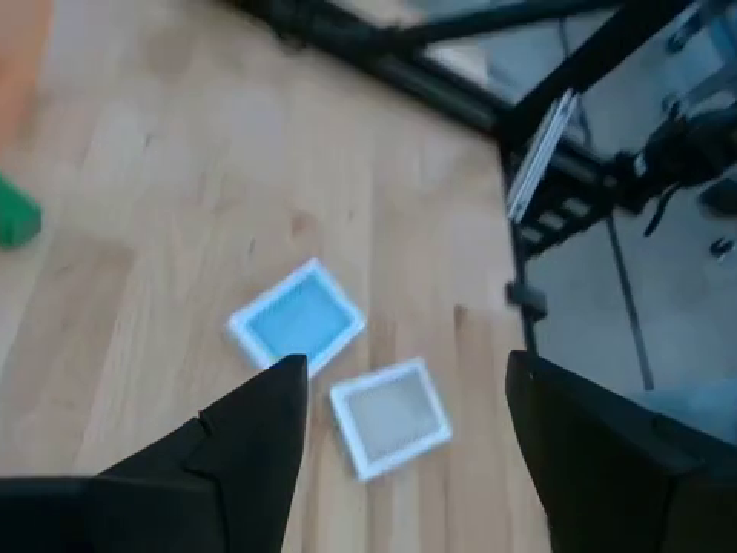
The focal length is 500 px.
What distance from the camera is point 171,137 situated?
382 millimetres

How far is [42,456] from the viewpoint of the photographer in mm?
257

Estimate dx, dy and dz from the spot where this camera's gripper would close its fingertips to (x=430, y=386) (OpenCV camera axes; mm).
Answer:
(41, 67, 284)

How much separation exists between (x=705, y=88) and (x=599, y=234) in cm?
198.9

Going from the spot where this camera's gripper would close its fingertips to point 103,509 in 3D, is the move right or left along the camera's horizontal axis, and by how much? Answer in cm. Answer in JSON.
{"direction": "left", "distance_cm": 2.8}

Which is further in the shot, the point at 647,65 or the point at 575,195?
the point at 647,65

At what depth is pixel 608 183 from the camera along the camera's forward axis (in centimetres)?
72.1

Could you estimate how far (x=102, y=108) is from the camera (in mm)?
360

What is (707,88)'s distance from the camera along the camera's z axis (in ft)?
11.583

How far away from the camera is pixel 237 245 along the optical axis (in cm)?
37.4

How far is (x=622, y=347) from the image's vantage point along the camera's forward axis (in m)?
2.172

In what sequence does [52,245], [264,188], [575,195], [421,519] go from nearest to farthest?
1. [52,245]
2. [421,519]
3. [264,188]
4. [575,195]

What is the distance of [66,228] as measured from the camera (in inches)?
12.30

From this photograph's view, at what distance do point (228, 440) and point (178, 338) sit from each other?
27.7 centimetres

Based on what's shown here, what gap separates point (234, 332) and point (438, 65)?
1.419ft

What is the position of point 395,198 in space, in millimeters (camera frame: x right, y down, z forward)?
(26, -76, 490)

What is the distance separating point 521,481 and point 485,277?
197mm

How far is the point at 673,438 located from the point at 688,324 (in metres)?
3.000

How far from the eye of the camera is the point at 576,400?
7.9 centimetres

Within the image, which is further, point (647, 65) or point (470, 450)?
point (647, 65)

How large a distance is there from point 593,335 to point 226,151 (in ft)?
6.646

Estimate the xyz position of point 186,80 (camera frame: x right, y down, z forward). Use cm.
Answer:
(-15.2, -16.4, 41.3)

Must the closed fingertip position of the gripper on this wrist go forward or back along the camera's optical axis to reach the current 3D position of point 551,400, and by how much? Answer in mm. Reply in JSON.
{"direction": "back", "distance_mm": 25}

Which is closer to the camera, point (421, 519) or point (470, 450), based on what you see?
point (421, 519)

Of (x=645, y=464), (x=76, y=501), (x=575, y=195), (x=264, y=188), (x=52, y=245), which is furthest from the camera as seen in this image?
(x=575, y=195)

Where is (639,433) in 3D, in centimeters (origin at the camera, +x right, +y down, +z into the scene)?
(3.7, 2.1, 6.8)

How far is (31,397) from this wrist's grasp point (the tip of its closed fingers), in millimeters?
252
